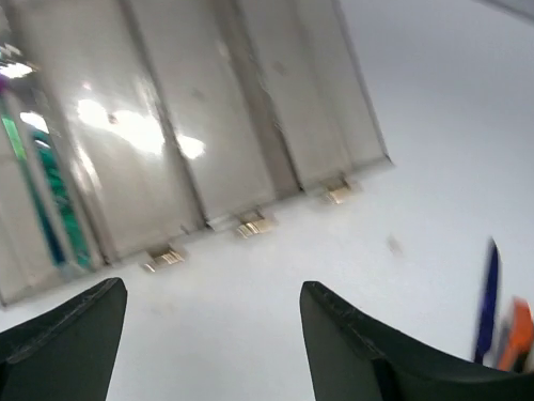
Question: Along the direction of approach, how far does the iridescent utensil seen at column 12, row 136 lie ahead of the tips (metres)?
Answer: 0.202 m along the approach axis.

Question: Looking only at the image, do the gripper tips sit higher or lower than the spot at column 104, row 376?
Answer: The gripper tips are higher in the image.

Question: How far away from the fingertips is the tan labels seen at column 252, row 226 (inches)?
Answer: I'd put it at 9.3 in.

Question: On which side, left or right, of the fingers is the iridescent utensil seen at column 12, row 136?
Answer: Left, judging by the image.

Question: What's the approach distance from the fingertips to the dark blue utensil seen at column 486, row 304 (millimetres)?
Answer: Something like 140 mm.

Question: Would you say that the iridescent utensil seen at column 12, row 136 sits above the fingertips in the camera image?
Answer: Yes.

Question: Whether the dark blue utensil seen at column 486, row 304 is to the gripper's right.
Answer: Yes.

